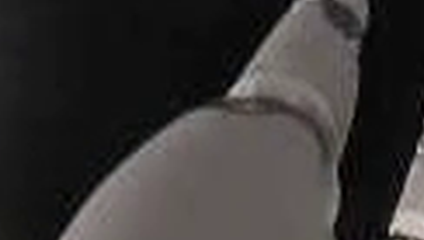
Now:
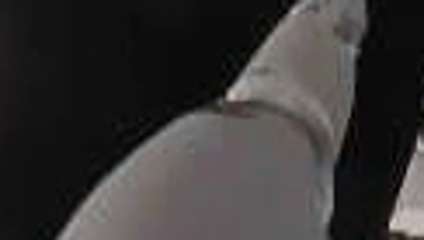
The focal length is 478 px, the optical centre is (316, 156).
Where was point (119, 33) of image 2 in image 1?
[150, 40]
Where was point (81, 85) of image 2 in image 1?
[117, 99]
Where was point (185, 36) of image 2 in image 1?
[218, 31]
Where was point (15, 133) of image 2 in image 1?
[55, 161]
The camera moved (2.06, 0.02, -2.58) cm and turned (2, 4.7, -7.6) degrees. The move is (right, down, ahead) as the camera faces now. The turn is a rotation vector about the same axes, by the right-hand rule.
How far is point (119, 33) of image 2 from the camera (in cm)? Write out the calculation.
In image 1: (150, 40)
Lens distortion: too large to triangulate
Estimated depth ≈ 87.6 cm
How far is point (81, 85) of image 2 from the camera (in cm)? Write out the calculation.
In image 1: (117, 99)
Lens distortion: too large to triangulate
Estimated depth ≈ 86.5 cm
